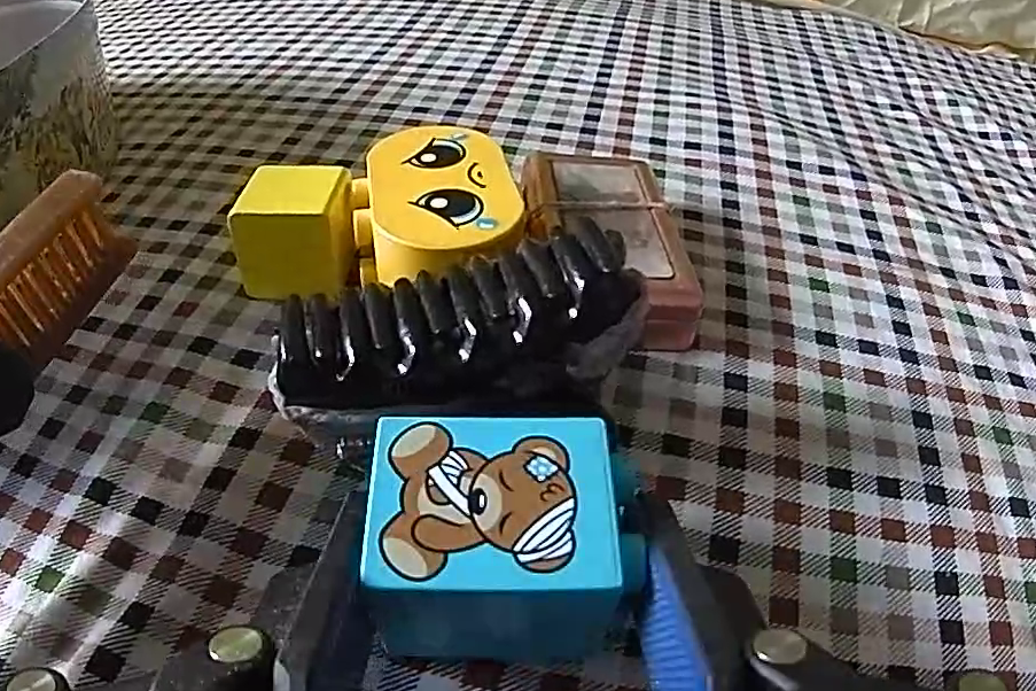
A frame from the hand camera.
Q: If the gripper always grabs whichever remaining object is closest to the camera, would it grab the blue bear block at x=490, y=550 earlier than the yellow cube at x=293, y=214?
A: yes
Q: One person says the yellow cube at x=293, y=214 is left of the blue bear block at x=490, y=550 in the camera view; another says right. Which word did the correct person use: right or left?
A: left
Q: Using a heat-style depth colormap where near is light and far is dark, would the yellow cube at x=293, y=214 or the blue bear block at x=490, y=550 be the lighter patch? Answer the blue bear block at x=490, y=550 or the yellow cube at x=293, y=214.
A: the blue bear block
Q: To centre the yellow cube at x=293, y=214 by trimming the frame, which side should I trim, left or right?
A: right
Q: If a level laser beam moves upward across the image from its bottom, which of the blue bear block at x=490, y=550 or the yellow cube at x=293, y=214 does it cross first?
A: the blue bear block
